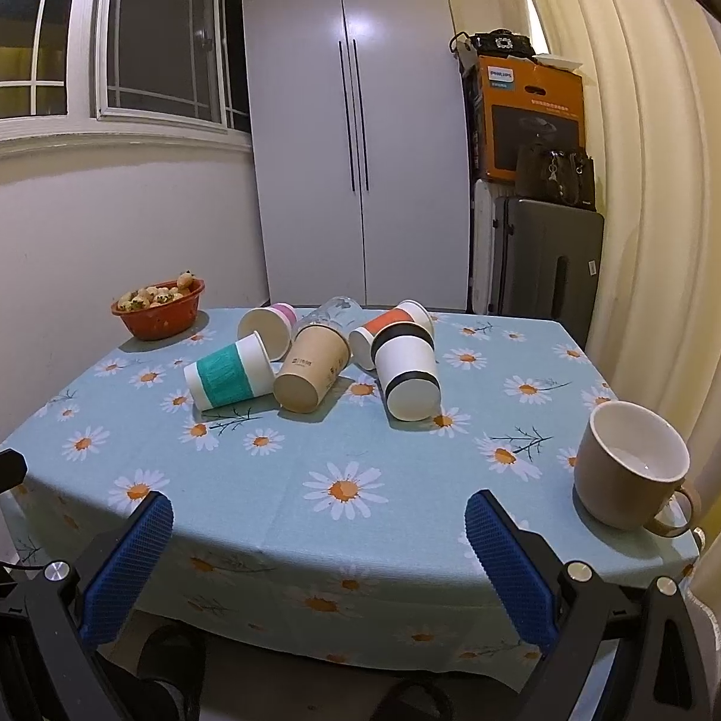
Left/right direction to push the teal-banded white cup at (232, 374) to the beige mug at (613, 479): right.
The brown paper cup at (319, 356) is the target; the vertical direction the beige mug needs to travel in the image is up.
In image terms, the vertical direction the black-banded white cup at (401, 350) must move to reach the beige mug is down.
The beige mug, as compared with the brown paper cup at (319, 356), is found further to the right in the image.
In this photo, the way the black-banded white cup at (401, 350) must go, left or right, to reach the teal-banded white cup at (232, 374) is left.
Compared with the beige mug, the brown paper cup at (319, 356) is, in distance from the camera, farther.
Judged by distance to the camera, the teal-banded white cup at (232, 374) versus the beige mug is farther.
